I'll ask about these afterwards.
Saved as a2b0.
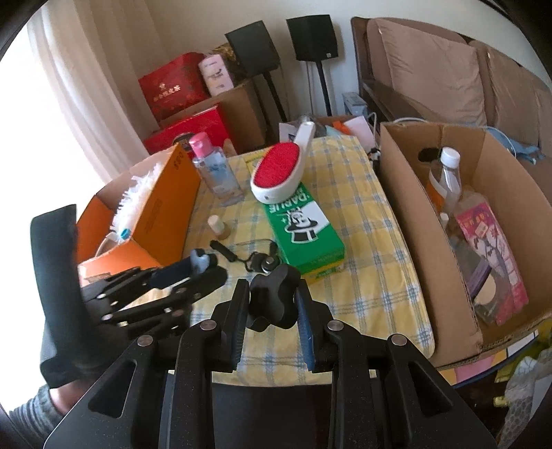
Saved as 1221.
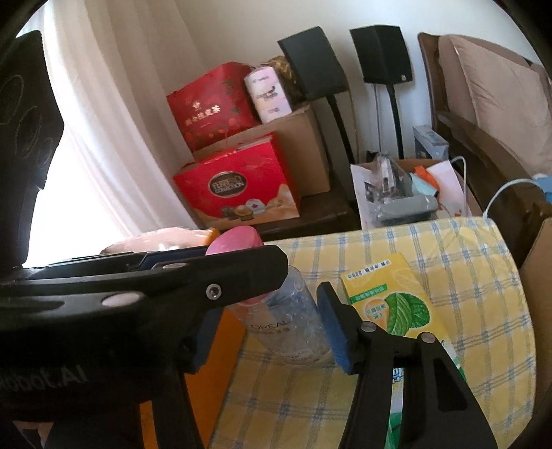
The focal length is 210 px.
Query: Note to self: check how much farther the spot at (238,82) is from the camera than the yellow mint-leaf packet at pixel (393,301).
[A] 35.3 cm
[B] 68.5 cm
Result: A
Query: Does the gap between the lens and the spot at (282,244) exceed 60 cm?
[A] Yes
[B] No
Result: B
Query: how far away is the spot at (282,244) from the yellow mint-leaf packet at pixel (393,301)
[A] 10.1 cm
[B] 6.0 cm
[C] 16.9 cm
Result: C
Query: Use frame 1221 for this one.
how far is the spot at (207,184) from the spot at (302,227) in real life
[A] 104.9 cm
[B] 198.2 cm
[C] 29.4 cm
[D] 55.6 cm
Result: C
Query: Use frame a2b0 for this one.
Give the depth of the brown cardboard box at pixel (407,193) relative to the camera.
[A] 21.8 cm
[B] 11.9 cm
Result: A
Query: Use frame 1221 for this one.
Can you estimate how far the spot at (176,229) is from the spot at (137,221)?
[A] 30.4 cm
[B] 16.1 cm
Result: A
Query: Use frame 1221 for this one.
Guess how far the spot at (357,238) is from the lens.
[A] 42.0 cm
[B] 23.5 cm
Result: B
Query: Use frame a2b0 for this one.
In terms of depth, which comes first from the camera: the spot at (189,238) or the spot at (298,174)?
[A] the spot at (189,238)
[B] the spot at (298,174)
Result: B
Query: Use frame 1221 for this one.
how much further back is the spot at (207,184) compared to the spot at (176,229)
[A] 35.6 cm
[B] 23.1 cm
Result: A
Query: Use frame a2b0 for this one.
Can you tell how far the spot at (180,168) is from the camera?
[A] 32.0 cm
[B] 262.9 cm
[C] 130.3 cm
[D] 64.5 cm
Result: A
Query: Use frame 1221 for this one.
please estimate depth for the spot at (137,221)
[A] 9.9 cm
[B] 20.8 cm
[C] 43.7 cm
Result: C
